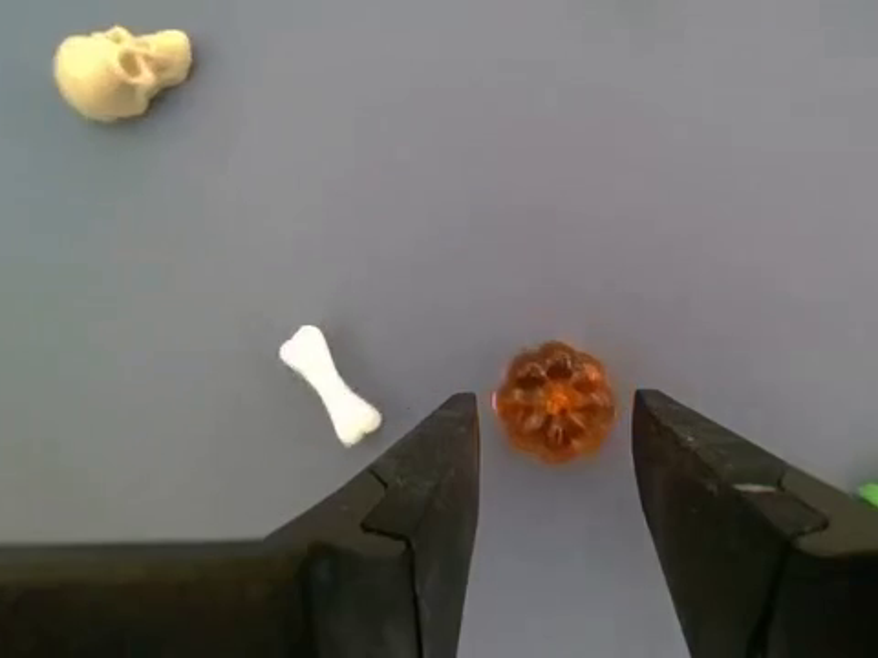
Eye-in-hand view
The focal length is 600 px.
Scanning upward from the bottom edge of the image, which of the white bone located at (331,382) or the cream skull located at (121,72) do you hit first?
The white bone
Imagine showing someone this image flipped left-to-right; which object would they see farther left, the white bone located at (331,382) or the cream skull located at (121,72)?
The white bone
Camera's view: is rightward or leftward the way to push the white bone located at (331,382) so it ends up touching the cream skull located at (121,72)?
Leftward
